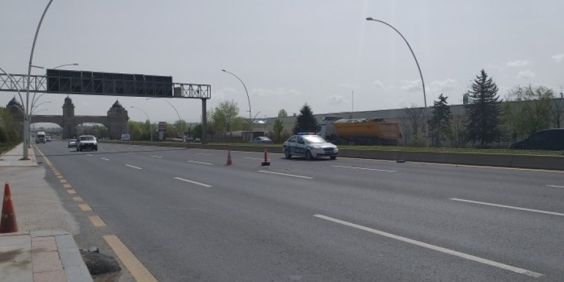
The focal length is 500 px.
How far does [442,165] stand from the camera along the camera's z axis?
2167 centimetres

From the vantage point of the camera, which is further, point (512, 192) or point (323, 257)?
point (512, 192)

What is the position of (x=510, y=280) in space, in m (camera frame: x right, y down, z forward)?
(2.32, 1.42, 5.08)

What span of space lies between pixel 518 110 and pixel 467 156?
34127 millimetres

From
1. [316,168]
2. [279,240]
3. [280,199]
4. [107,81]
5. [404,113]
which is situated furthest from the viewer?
[404,113]

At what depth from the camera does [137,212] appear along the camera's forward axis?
10180 millimetres

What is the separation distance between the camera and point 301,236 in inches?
291

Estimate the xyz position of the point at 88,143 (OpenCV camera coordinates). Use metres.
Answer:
(-19.34, 0.23, 49.76)

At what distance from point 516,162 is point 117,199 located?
15365 mm

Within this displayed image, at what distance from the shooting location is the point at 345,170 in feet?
64.5

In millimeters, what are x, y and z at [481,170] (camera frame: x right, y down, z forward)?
(7465, 1088, 18667)

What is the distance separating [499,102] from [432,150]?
29378 millimetres

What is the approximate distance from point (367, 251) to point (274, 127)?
213 feet

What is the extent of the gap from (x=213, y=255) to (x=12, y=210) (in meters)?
3.66

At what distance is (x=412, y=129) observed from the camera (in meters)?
62.2

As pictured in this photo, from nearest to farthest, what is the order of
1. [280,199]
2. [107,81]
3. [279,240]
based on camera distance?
1. [279,240]
2. [280,199]
3. [107,81]

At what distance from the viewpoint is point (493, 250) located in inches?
248

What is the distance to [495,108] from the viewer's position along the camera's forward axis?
5098cm

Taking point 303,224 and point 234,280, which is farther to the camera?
point 303,224

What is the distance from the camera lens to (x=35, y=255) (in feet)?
19.7

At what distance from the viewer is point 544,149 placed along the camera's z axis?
2773 cm

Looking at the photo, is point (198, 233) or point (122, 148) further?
point (122, 148)

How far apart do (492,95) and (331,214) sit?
155ft
